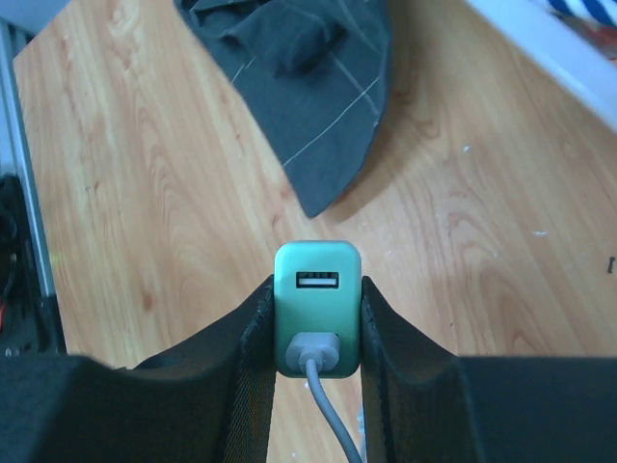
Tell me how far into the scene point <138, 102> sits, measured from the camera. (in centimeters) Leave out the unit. 39.1
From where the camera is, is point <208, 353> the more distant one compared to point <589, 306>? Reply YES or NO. NO
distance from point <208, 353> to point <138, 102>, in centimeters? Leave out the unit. 36.8
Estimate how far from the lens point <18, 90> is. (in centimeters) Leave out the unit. 49.4
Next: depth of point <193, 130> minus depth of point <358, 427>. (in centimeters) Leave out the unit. 9.4
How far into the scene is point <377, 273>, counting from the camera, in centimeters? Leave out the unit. 26.3
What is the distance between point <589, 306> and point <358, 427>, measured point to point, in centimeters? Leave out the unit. 15.3
